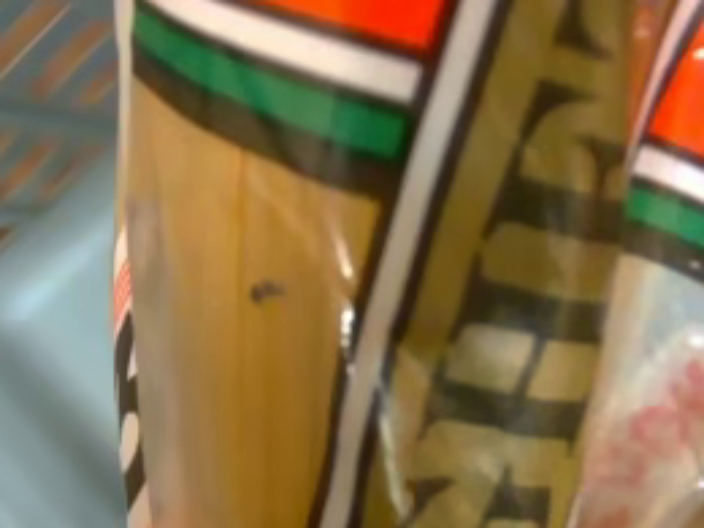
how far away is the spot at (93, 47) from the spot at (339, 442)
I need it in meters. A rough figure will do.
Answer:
0.17
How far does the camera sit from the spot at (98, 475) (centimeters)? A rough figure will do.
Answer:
30
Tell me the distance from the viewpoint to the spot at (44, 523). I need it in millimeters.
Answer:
306
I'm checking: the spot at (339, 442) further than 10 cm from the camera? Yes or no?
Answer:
no
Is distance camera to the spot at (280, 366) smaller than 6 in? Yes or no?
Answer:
yes
